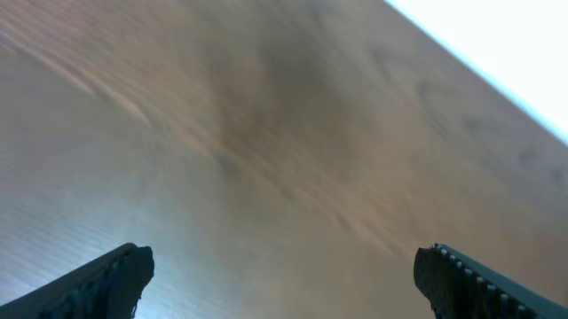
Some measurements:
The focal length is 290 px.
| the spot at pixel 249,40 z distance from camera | 359 millimeters |
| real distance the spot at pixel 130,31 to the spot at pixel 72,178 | 167 millimeters |
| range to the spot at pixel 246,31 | 359 millimeters |
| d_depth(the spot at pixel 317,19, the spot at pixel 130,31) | 86 millimeters |
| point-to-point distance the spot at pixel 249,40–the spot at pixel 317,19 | 107 millimeters |
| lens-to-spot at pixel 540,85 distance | 476 millimeters |
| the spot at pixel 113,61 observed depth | 302 millimeters |
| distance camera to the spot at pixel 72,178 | 275 millimeters |
